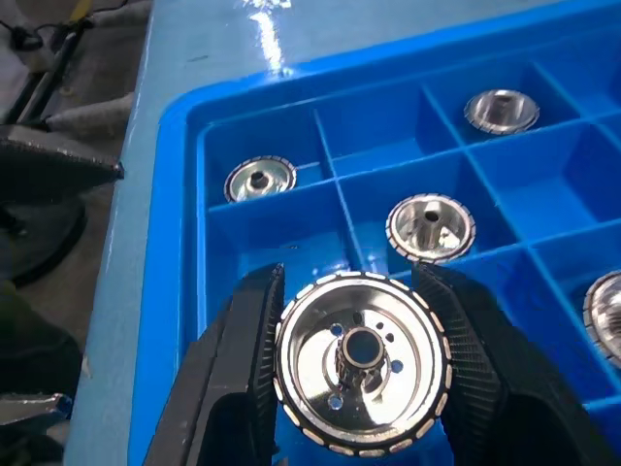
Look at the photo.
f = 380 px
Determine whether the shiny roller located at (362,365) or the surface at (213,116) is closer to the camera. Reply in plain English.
Of the surface at (213,116) and the shiny roller located at (362,365), the one nearer the lens is the shiny roller located at (362,365).
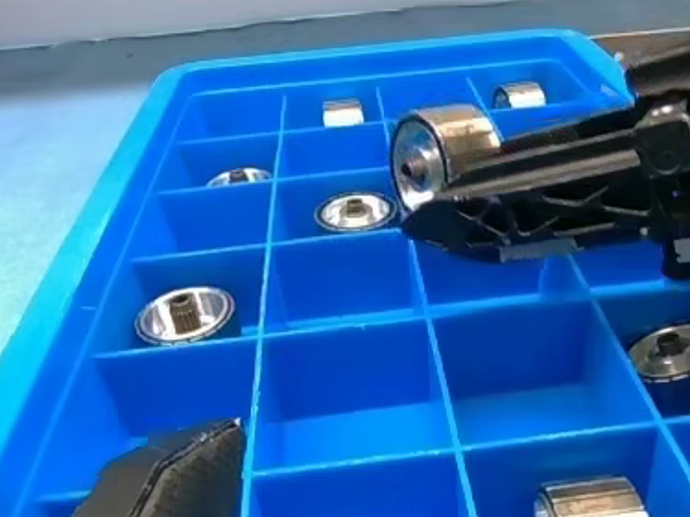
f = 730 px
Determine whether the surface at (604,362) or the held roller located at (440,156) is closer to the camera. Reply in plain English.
Of the held roller located at (440,156) and the surface at (604,362), the one nearer the lens is the surface at (604,362).
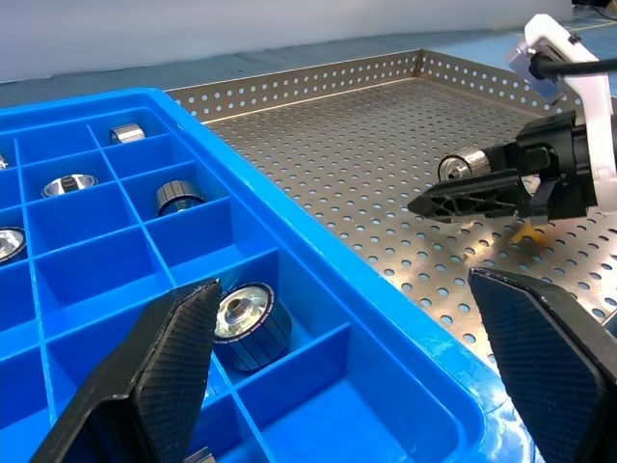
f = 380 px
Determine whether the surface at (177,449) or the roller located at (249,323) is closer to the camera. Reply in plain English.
Of the roller located at (249,323) and the surface at (177,449), the one nearer the lens is the surface at (177,449).
